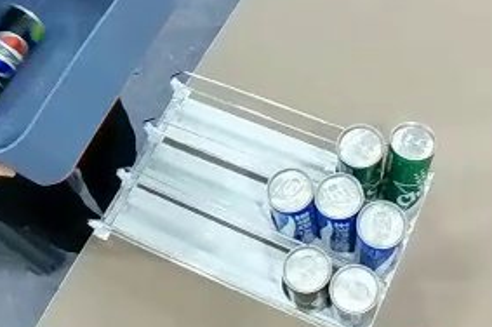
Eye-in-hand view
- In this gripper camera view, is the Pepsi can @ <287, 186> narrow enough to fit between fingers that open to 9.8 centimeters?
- yes
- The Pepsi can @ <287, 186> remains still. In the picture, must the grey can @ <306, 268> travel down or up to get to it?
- up
